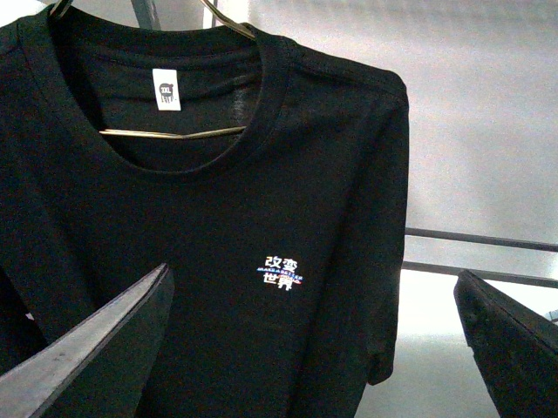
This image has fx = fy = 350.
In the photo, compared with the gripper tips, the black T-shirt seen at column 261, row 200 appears higher.
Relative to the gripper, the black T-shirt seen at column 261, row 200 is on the left.
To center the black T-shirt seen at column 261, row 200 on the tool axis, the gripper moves 0.9 inches left and 2.8 inches down.
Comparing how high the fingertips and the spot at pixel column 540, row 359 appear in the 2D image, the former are higher.
